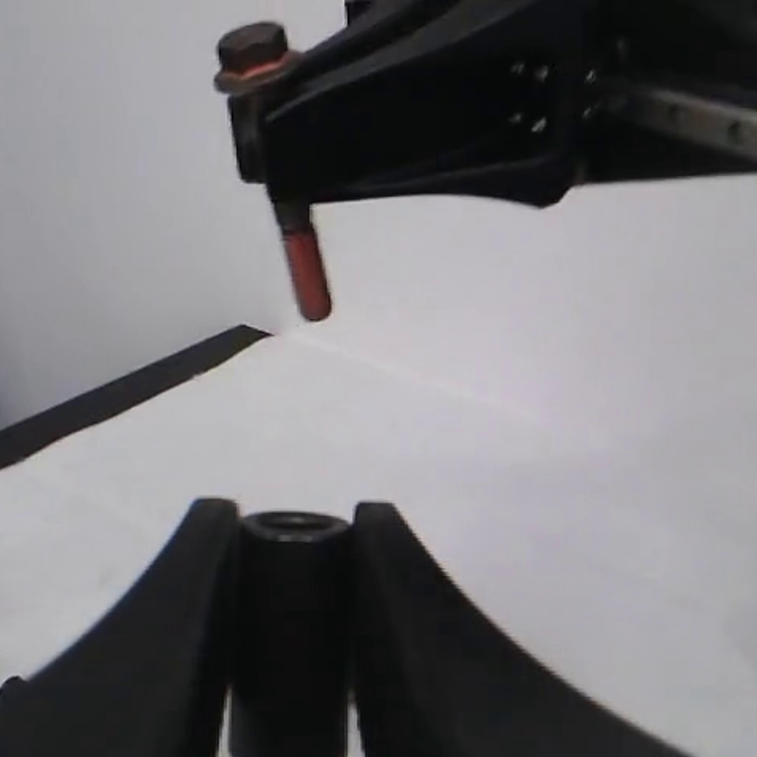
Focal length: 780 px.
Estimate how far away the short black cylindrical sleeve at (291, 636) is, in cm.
10.3
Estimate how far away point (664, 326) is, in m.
0.712
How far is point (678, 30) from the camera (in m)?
0.166
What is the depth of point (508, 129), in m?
0.184
